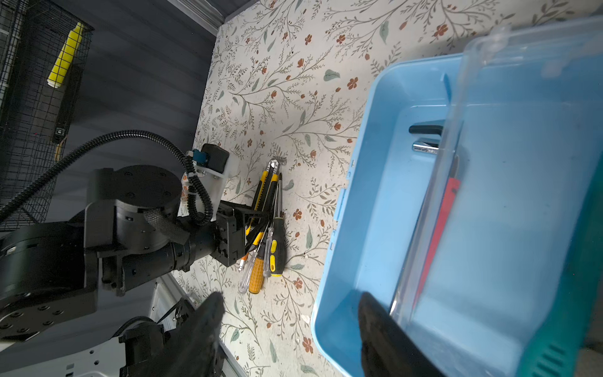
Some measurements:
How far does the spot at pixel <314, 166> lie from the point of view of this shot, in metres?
0.33 m
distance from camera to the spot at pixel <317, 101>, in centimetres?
35 cm
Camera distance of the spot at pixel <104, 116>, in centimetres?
53 cm
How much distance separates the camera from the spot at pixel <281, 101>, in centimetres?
41 cm
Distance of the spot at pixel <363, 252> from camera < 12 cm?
no
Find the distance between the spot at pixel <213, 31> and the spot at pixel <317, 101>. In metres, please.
0.55 m
